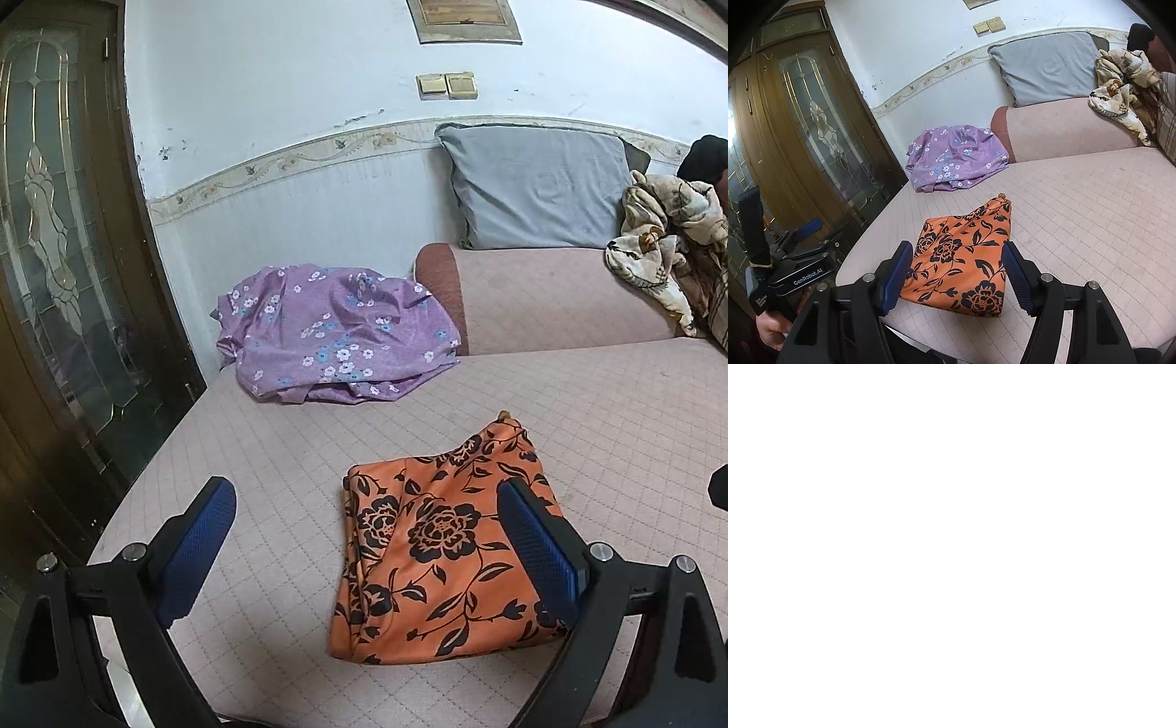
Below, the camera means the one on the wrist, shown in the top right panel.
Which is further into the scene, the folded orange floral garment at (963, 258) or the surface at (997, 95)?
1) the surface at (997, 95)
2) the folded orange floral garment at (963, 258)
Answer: 1
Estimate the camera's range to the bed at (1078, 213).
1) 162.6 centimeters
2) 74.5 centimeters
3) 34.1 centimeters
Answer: 3
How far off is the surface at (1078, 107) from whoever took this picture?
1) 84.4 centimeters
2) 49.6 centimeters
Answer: 2
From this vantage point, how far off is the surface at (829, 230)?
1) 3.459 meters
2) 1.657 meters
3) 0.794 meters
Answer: 3
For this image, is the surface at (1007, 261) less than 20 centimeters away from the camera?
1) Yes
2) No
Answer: 1
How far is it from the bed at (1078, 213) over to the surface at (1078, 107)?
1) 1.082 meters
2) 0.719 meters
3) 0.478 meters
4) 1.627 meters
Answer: 3
